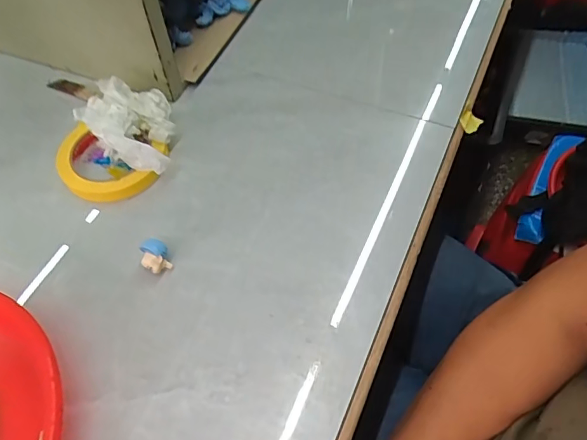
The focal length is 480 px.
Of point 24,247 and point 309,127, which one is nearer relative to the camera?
point 24,247

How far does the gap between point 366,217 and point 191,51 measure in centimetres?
28.4

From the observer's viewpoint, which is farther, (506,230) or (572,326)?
(506,230)

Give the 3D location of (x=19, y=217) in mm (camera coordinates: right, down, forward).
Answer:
(-257, -3, 449)

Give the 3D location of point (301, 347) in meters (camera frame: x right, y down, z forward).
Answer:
(0.006, 0.100, 0.373)

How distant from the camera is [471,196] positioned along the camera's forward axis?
1.27 meters

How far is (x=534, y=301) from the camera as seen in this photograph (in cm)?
37.4

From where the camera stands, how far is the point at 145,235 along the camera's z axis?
435 millimetres

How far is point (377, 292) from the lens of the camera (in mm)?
398

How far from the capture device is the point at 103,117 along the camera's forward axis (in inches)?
17.87

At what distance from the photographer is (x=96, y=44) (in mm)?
502

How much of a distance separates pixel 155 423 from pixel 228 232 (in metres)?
0.17

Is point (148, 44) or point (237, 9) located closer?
point (148, 44)

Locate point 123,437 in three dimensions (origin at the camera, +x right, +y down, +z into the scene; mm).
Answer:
(-121, 155, 340)

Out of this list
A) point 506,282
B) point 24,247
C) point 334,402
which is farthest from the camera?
point 506,282

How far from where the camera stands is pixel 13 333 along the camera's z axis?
371mm

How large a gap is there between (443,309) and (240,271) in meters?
0.25

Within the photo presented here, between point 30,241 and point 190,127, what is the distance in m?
0.19

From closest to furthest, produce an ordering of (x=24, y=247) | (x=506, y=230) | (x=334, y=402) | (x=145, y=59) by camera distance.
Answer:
(x=334, y=402) < (x=24, y=247) < (x=145, y=59) < (x=506, y=230)

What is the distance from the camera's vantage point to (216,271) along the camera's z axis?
1.350 feet

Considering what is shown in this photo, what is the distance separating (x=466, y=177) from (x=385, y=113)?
2.649 feet

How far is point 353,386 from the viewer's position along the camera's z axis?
1.184 ft

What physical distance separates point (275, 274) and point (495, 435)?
0.727ft
